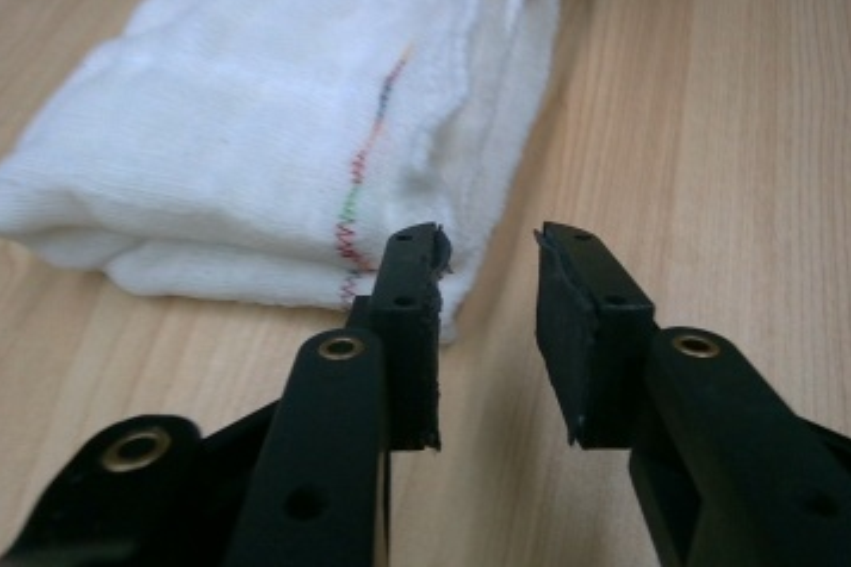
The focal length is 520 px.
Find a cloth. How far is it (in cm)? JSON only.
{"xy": [282, 125], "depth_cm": 13.7}
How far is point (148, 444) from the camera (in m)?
0.061
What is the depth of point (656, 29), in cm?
18.0
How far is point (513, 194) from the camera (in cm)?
15.5
